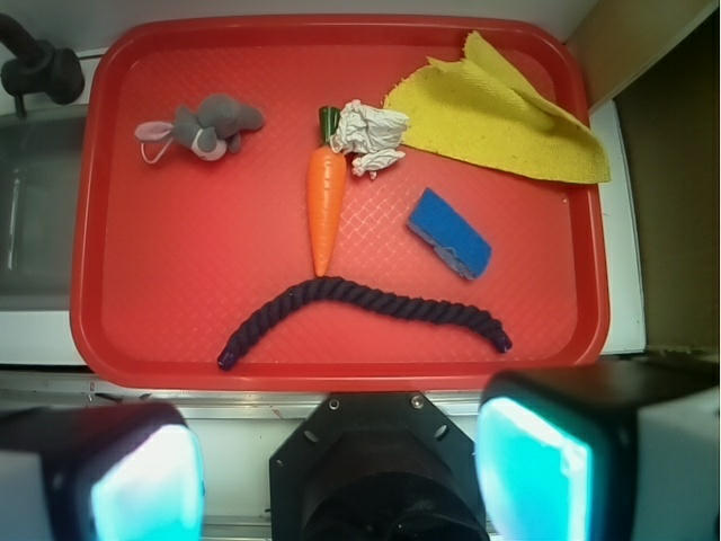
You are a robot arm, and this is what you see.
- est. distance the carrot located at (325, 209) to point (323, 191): 1.3 cm
